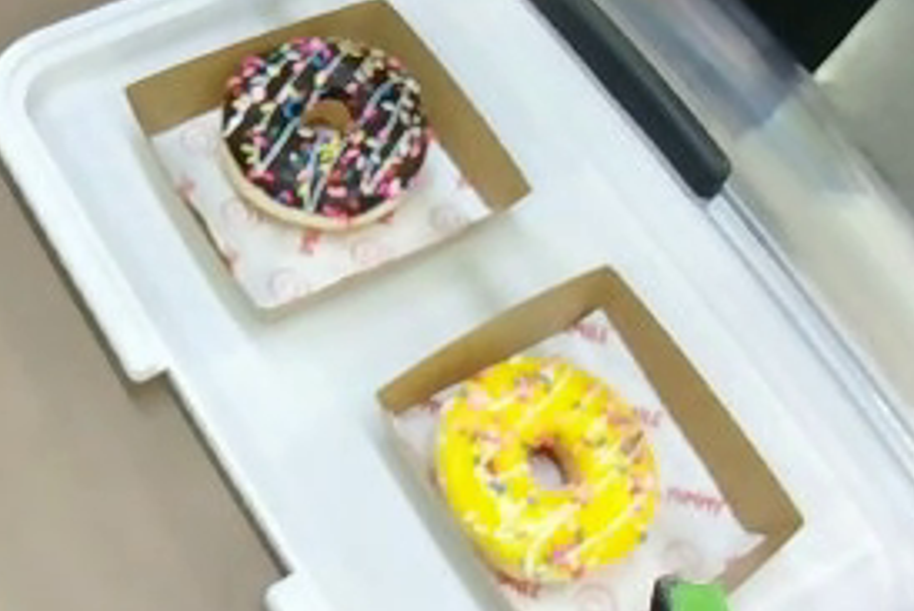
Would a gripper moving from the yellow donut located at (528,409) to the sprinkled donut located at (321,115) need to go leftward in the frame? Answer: yes
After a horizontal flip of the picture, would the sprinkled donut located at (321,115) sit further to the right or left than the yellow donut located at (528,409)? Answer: right
